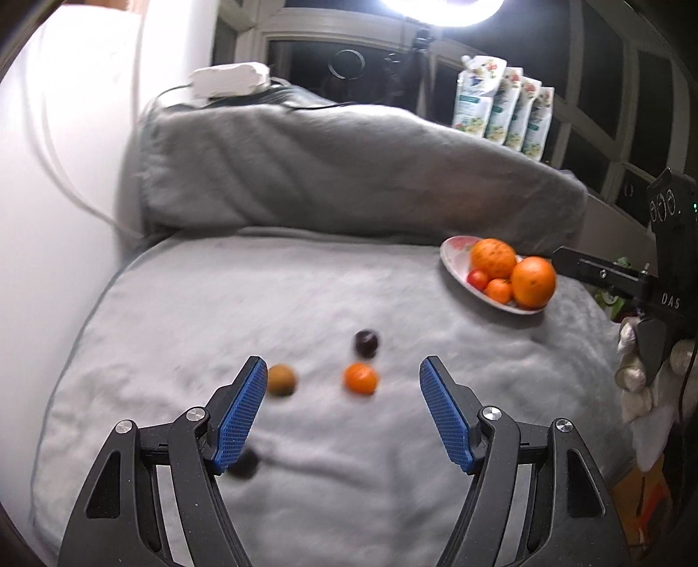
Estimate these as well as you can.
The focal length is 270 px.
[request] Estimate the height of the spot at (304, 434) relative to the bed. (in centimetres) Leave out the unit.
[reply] 0.0
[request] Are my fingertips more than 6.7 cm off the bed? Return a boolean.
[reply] true
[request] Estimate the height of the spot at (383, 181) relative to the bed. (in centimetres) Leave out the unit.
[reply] 10.0
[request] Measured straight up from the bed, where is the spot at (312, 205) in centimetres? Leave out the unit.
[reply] 5.4
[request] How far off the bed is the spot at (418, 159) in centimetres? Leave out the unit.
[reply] 14.0
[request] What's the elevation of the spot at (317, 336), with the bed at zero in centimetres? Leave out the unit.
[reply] 0.0
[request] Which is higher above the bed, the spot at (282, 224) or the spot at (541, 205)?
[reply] spot at (541, 205)
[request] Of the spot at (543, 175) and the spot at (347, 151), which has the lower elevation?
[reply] spot at (347, 151)
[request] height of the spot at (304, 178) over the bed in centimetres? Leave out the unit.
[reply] 9.4
